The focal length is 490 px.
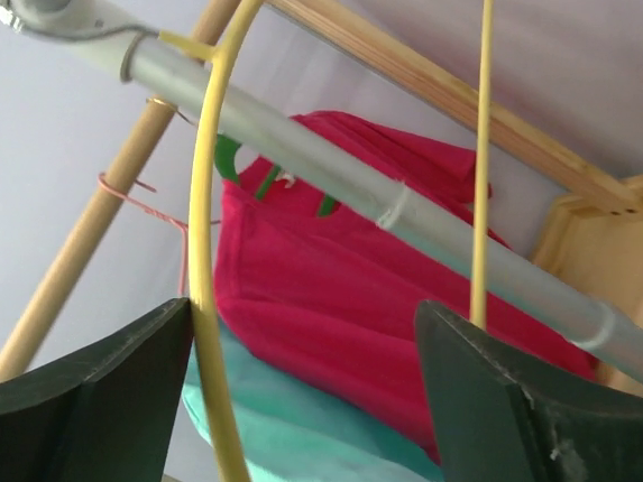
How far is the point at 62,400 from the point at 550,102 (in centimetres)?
63.7

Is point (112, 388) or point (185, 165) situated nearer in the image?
point (112, 388)

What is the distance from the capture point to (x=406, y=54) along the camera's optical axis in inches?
20.91

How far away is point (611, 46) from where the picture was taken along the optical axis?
474 mm

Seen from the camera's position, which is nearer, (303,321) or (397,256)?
(303,321)

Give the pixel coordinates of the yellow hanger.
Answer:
(202, 258)

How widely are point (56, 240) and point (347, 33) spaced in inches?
16.75

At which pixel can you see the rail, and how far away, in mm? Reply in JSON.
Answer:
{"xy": [379, 207], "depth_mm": 208}

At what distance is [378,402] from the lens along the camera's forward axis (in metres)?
0.350

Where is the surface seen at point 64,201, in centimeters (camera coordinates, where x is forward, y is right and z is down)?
(59.5, -32.0, -5.0)

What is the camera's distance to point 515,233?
703mm

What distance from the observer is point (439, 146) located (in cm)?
66.6

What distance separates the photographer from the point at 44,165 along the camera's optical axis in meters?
0.592

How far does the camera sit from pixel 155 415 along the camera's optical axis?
11.4 cm

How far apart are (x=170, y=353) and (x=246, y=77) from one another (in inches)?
22.96

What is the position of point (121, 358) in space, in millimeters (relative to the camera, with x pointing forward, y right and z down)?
(94, -40, 23)

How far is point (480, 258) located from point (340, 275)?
0.217 meters

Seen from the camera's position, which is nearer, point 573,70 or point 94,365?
point 94,365

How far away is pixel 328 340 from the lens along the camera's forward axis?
0.356 m
